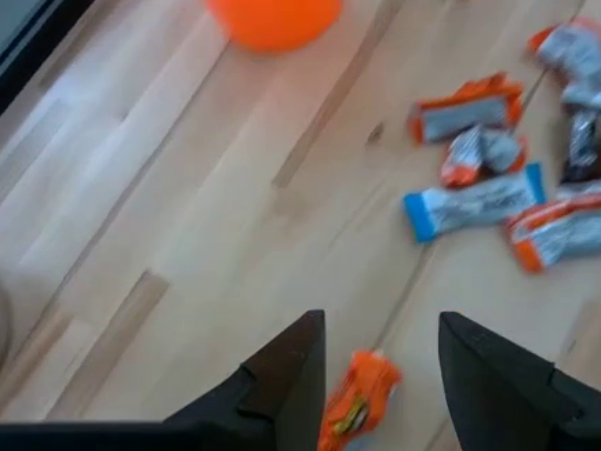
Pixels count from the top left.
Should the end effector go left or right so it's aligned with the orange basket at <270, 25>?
left
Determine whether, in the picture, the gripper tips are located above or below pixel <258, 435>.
above
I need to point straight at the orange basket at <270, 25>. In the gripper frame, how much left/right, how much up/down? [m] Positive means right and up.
[-0.06, 0.10]
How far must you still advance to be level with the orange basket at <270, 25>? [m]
0.25
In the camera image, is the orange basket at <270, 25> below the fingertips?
no
